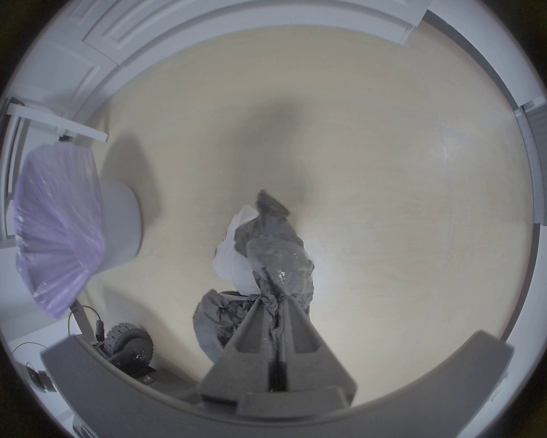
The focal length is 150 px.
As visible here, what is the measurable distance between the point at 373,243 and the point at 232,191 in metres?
0.23

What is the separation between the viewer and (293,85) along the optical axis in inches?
7.65

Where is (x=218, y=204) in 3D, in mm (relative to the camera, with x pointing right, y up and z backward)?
(-85, 23, -219)

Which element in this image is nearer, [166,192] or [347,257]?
[347,257]

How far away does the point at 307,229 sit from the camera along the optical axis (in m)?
0.20

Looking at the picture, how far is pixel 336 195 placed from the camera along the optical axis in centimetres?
19.8

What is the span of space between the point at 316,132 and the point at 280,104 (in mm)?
76

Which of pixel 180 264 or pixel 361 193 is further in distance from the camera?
pixel 180 264

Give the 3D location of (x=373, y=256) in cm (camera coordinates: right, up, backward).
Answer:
(15.4, -5.7, -19.7)

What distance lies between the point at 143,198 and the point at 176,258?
0.15 metres

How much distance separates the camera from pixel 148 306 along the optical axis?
0.836 ft

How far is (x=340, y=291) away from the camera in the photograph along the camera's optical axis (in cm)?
20.5

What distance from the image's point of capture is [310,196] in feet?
0.66

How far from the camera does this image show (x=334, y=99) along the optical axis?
0.19m

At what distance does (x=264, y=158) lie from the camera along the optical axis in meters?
0.21

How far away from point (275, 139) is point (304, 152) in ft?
0.15

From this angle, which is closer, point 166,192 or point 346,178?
point 346,178

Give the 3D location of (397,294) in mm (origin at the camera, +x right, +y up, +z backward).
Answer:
(220, -134, -197)

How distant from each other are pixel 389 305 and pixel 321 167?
26.9cm

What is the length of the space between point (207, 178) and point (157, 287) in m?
0.26

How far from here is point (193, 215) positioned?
226mm
